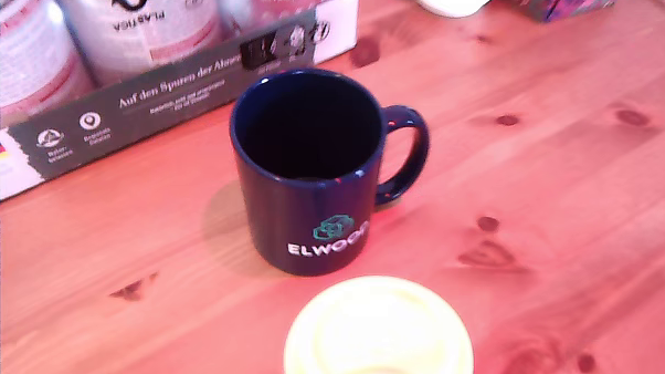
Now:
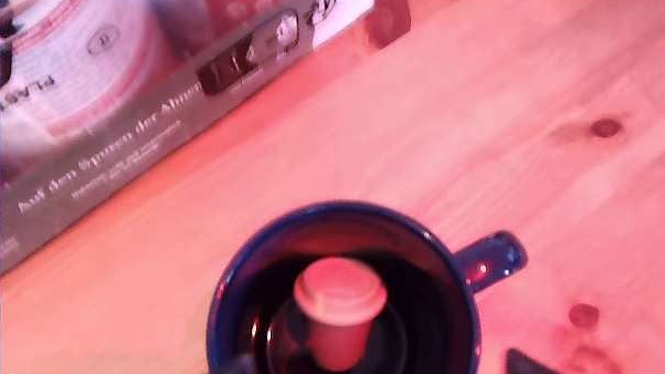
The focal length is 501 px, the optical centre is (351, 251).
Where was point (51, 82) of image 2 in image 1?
[162, 16]
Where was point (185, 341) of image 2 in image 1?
[206, 212]
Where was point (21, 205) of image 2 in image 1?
[121, 101]
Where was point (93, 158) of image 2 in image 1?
[169, 84]
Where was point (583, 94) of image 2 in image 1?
[493, 101]
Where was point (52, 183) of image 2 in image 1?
[143, 92]
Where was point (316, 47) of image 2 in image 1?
[316, 61]
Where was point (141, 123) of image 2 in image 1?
[202, 70]
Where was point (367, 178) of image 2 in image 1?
hidden
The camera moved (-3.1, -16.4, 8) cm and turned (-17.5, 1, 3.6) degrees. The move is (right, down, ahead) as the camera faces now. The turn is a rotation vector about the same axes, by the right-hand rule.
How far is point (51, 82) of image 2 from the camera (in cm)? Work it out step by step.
Same point in image 1: (162, 16)
Lens distortion: small
Without the rotation = (162, 16) rotated by (17.5, -1, -3.6) degrees = (84, -196)
Disparity in y = -196 − 82 = -278 px
Pixels from centre = -196 − 251 = -447 px
Depth = (focal length × move down − pixels from centre × move ahead) ÷ disparity = (501 × (-16.4) − (-447) × 8) ÷ (-278) = (-8216.4 − (-3576)) ÷ (-278) = -4640.4 ÷ (-278) = 16.7 cm
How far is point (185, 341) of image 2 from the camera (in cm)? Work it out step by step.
Same point in image 1: (206, 212)
Lens distortion: small
Without the rotation = (206, 212) rotated by (17.5, -1, -3.6) degrees = (178, 59)
Disparity in y = 59 − 341 = -282 px
Pixels from centre = 59 − 251 = -192 px
Depth = (focal length × move down − pixels from centre × move ahead) ÷ disparity = (501 × (-16.4) − (-192) × 8) ÷ (-282) = (-8216.4 − (-1536)) ÷ (-282) = -6680.4 ÷ (-282) = 23.7 cm
